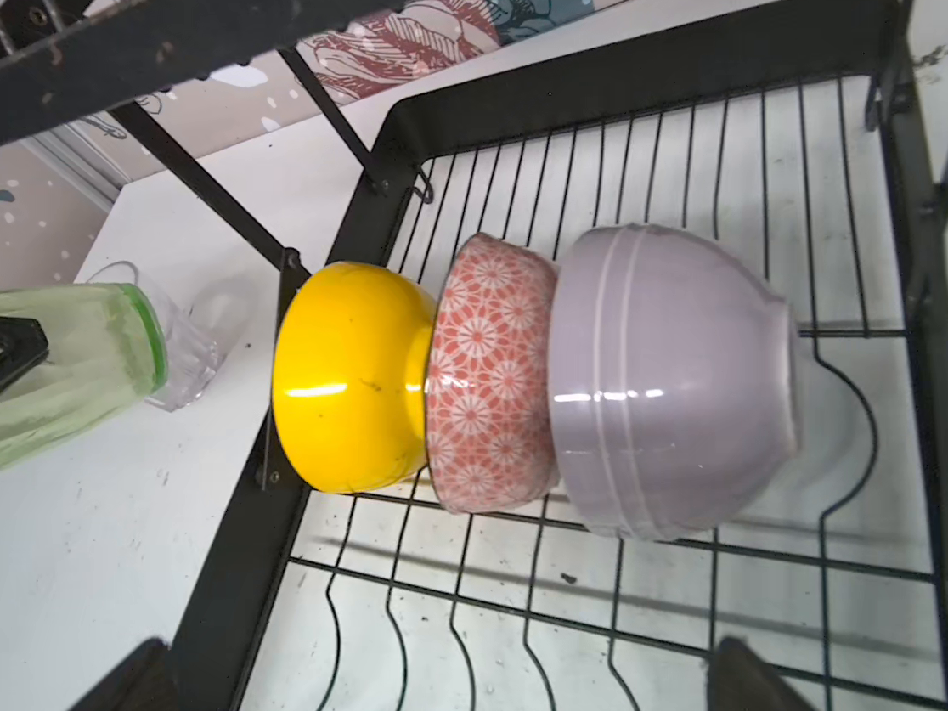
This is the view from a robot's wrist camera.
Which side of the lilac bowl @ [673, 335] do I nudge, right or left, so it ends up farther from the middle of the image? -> left
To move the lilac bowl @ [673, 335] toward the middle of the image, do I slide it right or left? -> left
